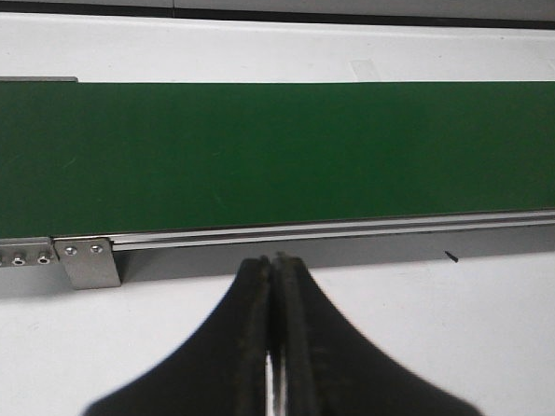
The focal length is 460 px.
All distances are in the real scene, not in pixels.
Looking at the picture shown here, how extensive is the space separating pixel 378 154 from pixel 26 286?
0.948 feet

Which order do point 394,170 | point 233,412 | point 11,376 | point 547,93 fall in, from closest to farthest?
point 233,412 → point 11,376 → point 394,170 → point 547,93

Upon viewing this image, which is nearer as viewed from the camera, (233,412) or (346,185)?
(233,412)

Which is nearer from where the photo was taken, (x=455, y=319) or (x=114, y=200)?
(x=114, y=200)

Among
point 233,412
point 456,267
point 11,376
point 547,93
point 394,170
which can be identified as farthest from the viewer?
point 547,93

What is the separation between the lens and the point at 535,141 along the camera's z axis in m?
0.408

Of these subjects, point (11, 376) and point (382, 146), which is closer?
point (11, 376)

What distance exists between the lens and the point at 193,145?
35.4cm

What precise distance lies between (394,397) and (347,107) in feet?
1.182

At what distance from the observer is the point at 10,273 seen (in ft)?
1.137

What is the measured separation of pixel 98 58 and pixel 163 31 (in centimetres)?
8.8

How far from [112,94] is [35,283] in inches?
6.24

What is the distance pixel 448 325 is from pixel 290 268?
0.994 feet

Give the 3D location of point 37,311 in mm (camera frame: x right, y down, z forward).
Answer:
(-172, 74, 333)

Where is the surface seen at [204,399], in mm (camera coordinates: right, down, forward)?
(-10, 26, 63)

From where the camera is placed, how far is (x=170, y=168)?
1.109 ft

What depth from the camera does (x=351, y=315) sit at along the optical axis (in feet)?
1.201

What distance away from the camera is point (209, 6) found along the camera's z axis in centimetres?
56.5

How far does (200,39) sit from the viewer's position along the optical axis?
1.768 feet

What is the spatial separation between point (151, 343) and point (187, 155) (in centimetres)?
13.9

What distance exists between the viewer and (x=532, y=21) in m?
0.651

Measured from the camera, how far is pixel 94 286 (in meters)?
0.345

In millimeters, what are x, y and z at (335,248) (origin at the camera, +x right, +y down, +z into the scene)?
(50, 35, 400)
